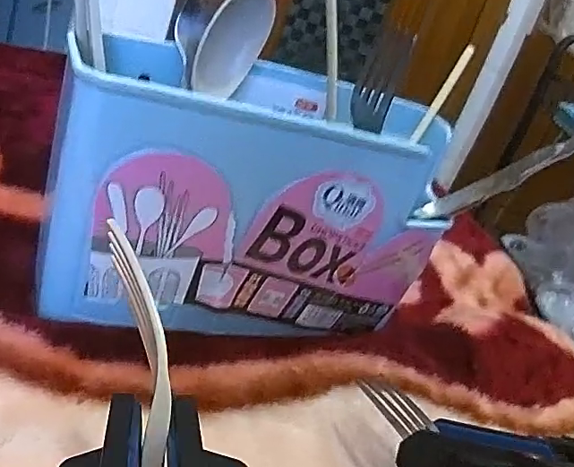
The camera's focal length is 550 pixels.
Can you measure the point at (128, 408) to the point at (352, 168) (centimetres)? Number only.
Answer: 14
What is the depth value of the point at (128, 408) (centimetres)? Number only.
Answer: 11
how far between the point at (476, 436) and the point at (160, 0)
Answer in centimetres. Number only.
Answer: 151
